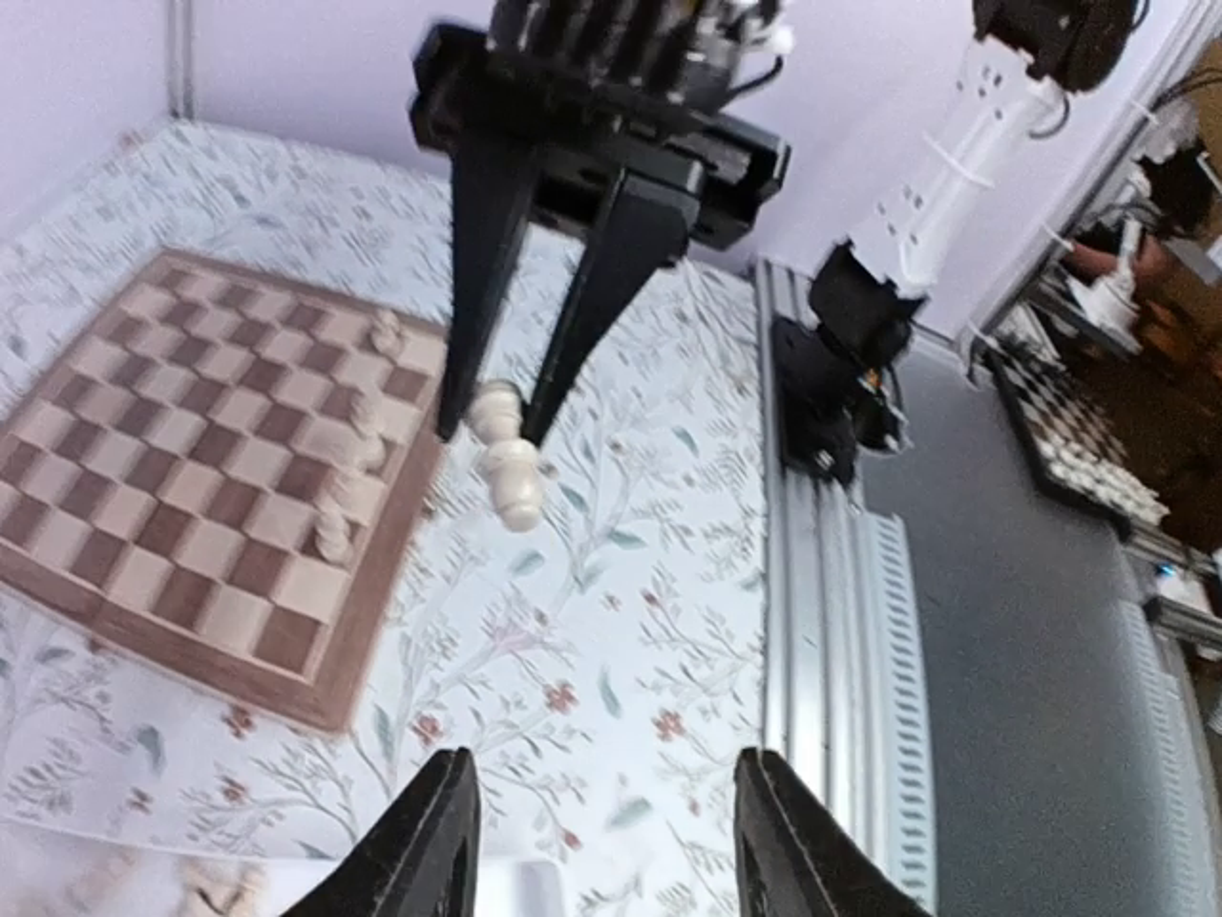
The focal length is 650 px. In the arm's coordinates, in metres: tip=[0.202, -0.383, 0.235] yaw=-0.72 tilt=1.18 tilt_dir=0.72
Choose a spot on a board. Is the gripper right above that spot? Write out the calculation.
Board: pixel (172, 453)
Where the gripper would land: (461, 866)
Offset right in the image ≈ -0.197 m
Offset up in the image ≈ 0.185 m
Image right, in the arm's axes = (cos(yaw), sin(yaw)) = (cos(-0.72), sin(-0.72)) = (0.752, -0.659)
Image up, in the arm's axes = (-sin(yaw), cos(yaw)) = (0.659, 0.752)
Move = offset right × image right + offset up × image up = -0.197 × (0.752, -0.659) + 0.185 × (0.659, 0.752) = (-0.026, 0.269) m
Target = tip + move = (0.202, -0.383) + (-0.026, 0.269) = (0.176, -0.114) m
Distance to move = √((-0.026)² + 0.269²) = 0.270 m
Lined up (within 0.02 m)? 0.270 ≥ 0.02, so no
